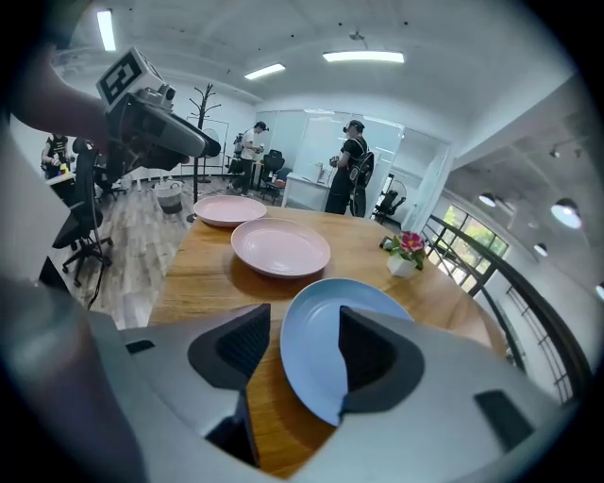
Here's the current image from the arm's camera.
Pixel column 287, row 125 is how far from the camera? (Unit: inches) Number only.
122.8
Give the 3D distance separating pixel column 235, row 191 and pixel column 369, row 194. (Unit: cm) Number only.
297.1
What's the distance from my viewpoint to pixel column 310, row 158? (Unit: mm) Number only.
3057
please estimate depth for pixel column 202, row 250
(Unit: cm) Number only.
28.8
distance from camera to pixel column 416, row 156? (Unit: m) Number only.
2.378
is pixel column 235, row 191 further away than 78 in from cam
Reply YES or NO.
YES
